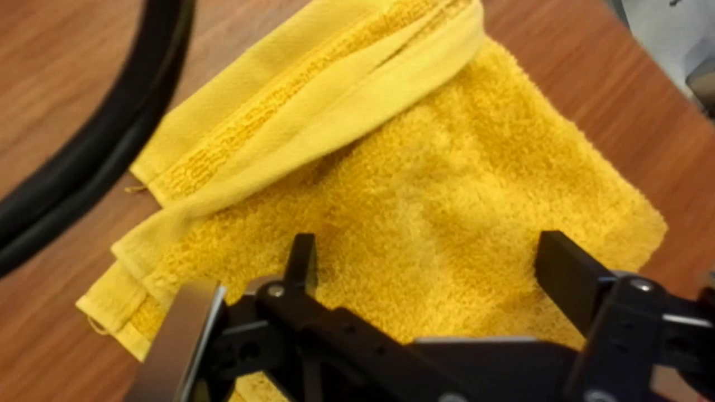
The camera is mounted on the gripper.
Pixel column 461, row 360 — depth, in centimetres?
Its depth is about 8.9 centimetres.
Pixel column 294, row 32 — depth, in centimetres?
Its depth is about 15.3 centimetres.
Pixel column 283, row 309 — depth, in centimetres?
Its depth is about 10.6 centimetres.
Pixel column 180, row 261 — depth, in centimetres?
Its depth is about 14.5 centimetres.
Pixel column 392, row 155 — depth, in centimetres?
Its depth is about 14.8 centimetres.
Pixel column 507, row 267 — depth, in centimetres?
Its depth is about 16.1 centimetres.
